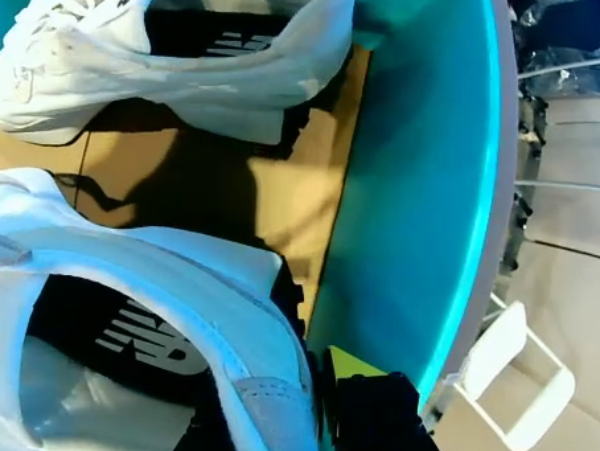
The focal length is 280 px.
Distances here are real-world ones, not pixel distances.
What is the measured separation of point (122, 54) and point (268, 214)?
14.9 cm

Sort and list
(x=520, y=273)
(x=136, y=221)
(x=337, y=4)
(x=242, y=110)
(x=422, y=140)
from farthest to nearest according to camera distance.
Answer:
(x=520, y=273), (x=136, y=221), (x=242, y=110), (x=422, y=140), (x=337, y=4)

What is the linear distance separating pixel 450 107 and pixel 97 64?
161mm

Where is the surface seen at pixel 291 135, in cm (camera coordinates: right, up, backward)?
(-0.7, 6.8, -20.4)

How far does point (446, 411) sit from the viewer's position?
1242 mm

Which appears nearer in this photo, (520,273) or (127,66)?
(127,66)

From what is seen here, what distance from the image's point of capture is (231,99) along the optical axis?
0.14 metres

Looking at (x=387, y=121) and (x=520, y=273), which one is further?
(x=520, y=273)

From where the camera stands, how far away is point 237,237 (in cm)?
20.3

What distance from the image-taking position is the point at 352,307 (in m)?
0.17

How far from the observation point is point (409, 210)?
0.13 metres

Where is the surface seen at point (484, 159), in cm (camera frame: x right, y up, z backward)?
(7.1, 2.7, -8.9)

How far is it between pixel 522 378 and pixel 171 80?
1.58 m

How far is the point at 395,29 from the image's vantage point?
6.59 inches

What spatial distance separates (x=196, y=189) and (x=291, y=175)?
0.07 meters

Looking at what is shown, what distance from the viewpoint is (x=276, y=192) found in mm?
207

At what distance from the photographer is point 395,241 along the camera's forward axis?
137 mm

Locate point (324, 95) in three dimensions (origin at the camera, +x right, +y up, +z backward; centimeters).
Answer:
(1.9, 10.4, -20.6)

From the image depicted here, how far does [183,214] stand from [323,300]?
0.12 metres

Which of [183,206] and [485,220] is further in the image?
[183,206]

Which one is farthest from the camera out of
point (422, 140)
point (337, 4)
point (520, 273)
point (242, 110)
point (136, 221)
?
point (520, 273)

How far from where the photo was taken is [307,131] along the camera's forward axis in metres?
0.21

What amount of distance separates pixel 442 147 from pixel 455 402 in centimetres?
176.1
